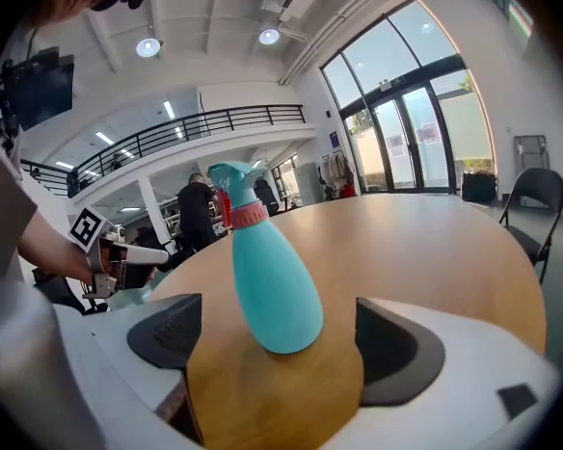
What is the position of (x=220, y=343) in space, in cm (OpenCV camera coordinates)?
(-7.9, 15.4, 14.9)

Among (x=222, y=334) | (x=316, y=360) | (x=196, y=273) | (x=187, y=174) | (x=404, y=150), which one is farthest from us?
(x=187, y=174)

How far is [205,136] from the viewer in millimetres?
3160

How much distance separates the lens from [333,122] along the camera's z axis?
348.5 cm

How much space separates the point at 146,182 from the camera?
251.1 centimetres

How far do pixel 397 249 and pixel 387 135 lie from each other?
3978 millimetres

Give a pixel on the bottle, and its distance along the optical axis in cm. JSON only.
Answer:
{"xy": [271, 293], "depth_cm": 13.9}

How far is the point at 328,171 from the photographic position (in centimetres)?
397.3

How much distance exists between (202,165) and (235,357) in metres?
4.700

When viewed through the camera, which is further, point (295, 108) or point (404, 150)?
point (295, 108)

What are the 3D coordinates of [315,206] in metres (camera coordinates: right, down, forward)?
(0.185, -0.100, 0.779)

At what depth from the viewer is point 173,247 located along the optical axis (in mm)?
2905

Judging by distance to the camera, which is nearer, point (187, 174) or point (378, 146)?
point (378, 146)

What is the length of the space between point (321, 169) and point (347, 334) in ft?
15.087

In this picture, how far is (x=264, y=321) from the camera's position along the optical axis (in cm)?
14.1

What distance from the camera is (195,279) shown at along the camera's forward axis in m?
0.344

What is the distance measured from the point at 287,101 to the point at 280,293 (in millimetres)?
5545

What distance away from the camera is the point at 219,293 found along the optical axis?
262 mm
